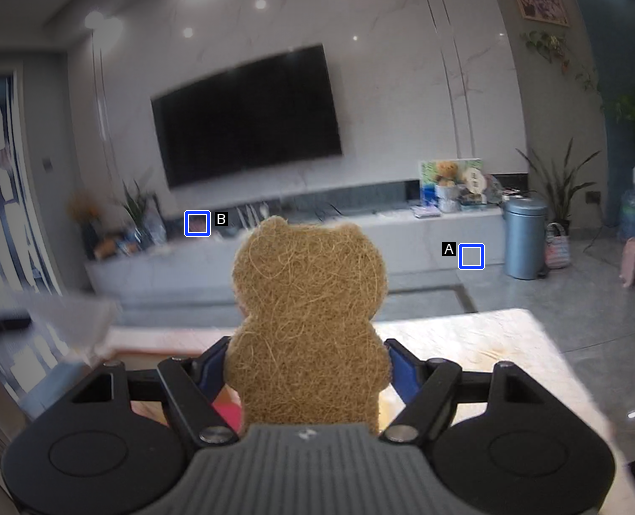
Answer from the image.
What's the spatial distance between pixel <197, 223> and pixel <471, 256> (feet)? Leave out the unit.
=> 5.9
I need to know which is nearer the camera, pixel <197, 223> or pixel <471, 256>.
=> pixel <471, 256>
